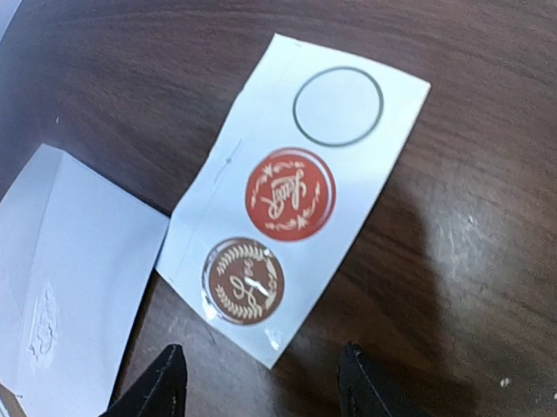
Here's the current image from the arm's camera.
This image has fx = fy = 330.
Question: Pick the red round sticker near (292,185) as your reference: is the envelope near (64,254) to the left or to the right in the frame?
Answer: left

Question: which way does the envelope near (64,254) move in the image to get to the red round sticker near (292,185), up or down?
Answer: up

Question: To be at the envelope near (64,254), must the red round sticker near (292,185) go farther from the camera or closer to it?
Answer: farther

